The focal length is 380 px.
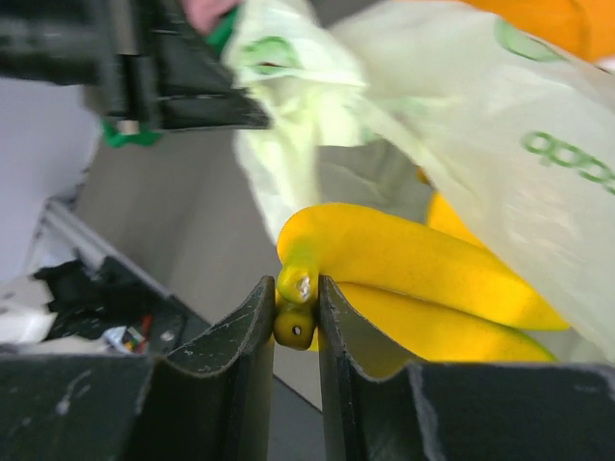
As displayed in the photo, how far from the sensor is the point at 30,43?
208 mm

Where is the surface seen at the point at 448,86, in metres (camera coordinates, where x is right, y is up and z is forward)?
(0.072, 0.073, 0.192)

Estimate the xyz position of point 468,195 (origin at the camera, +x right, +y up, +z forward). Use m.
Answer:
(0.079, 0.017, 0.186)

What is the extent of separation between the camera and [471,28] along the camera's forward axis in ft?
0.591

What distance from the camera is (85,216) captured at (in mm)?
657

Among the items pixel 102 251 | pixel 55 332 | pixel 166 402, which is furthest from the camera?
pixel 102 251

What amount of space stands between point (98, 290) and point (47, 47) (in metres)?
0.359

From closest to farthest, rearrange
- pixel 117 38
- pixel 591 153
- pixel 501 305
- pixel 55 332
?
pixel 591 153
pixel 501 305
pixel 117 38
pixel 55 332

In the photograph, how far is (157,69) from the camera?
0.237 meters

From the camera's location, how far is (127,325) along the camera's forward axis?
21.01 inches

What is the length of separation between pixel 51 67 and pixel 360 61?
0.178 metres

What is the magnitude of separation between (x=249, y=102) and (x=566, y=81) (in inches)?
7.29

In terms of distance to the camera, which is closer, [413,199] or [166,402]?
[166,402]

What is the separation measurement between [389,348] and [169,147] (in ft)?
1.839

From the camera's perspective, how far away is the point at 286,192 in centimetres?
27.3

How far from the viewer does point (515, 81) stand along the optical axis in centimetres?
16.9

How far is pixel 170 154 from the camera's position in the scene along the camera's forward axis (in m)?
0.568

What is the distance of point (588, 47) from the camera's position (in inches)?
12.01

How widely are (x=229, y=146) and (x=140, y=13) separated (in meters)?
0.306

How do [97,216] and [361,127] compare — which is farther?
[97,216]

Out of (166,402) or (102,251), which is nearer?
(166,402)

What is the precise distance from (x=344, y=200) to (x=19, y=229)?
63.6cm

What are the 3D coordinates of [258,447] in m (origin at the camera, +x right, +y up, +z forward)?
(-0.009, -0.039, 0.067)
